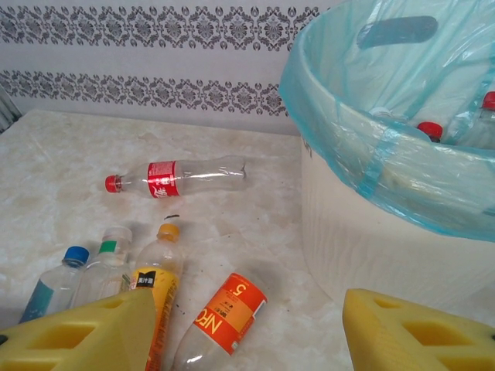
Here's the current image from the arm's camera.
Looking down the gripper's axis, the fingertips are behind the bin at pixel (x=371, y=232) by 0.130 meters.
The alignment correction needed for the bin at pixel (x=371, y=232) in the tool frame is 0.097 meters to the right and 0.062 meters down.
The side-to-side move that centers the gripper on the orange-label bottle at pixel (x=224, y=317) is 0.026 meters to the left.
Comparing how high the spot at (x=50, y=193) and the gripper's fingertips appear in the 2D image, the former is higher.
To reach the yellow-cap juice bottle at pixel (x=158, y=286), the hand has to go left.
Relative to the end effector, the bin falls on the right.
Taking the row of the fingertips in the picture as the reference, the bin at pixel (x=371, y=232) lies above it.
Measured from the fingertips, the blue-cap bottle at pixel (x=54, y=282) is 0.407 meters away.
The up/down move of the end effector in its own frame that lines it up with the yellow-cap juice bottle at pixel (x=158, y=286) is 0.199 meters down.
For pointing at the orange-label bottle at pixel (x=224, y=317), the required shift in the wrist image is down.
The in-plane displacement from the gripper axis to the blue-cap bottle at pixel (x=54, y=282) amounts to 0.255 meters to the left and 0.212 meters down.
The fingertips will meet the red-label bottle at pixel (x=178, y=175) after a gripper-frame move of 0.113 meters to the left, 0.127 meters down and 0.394 meters forward.
